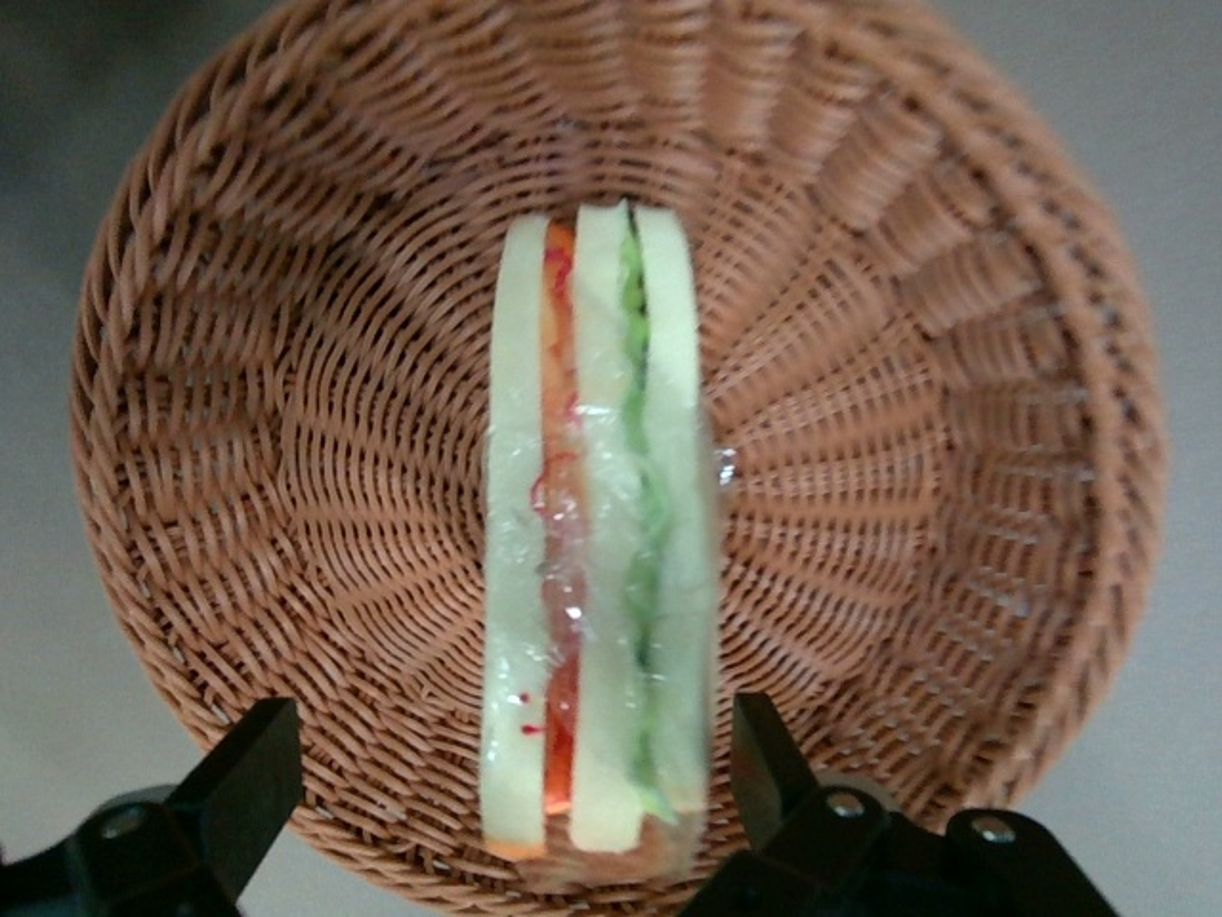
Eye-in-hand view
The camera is 23.7 centimetres above the work surface.
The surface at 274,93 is 5.1 centimetres above the work surface.
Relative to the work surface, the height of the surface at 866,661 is 1.6 centimetres.
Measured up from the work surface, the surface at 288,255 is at 2.2 centimetres.
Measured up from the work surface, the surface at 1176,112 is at 0.0 centimetres.
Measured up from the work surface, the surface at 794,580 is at 1.5 centimetres.
